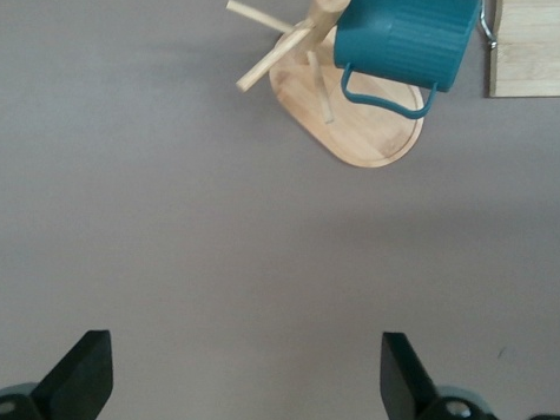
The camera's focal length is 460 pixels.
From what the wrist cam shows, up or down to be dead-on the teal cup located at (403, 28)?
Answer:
up
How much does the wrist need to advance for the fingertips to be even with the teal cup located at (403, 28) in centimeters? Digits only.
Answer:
18.6
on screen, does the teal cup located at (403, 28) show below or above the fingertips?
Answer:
above
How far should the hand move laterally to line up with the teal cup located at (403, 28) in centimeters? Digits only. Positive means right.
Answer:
10.5
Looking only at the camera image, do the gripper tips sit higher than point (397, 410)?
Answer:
yes
